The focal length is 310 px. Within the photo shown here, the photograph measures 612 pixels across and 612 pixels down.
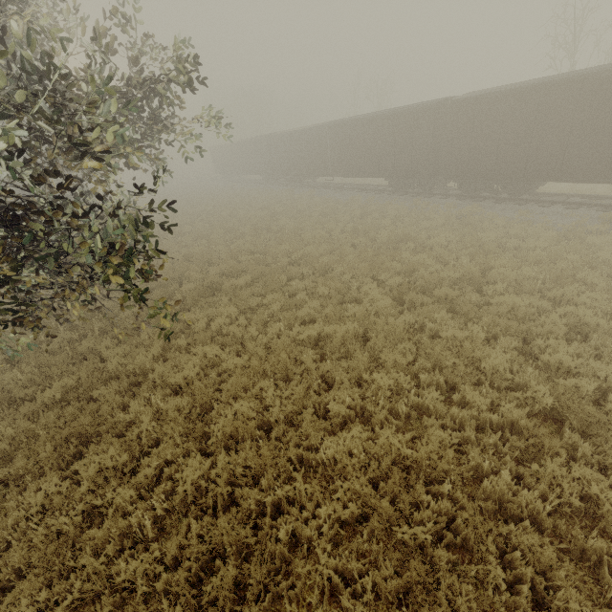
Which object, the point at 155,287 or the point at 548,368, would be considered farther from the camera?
the point at 155,287

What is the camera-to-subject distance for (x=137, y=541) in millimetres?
4273

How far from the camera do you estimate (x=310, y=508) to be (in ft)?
13.5

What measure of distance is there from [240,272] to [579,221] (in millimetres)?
13308

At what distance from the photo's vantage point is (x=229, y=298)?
1021cm

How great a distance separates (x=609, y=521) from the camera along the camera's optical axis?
11.8 ft

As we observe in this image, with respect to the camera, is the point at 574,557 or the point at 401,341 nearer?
the point at 574,557

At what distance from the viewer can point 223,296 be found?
1022 centimetres

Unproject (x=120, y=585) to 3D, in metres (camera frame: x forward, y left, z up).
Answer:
(3.79, 2.29, -3.47)

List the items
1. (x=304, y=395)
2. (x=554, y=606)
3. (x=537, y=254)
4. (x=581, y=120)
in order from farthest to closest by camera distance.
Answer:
(x=581, y=120) > (x=537, y=254) > (x=304, y=395) > (x=554, y=606)

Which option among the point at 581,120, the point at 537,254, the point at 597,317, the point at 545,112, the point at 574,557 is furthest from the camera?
the point at 545,112

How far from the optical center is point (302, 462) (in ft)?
16.5

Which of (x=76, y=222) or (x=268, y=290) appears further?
(x=268, y=290)

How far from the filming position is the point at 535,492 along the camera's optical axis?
3777 mm

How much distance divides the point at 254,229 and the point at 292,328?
10398 millimetres

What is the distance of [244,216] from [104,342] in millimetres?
14896

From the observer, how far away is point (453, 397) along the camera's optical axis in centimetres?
545

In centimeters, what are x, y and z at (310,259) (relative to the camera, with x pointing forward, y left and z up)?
(1208, -17, 183)

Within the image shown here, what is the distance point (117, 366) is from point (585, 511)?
8.85 metres

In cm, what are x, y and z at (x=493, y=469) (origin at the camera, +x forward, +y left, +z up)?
(442, -272, -236)

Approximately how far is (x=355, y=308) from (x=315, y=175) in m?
21.1

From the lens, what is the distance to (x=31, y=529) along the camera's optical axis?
14.5 feet
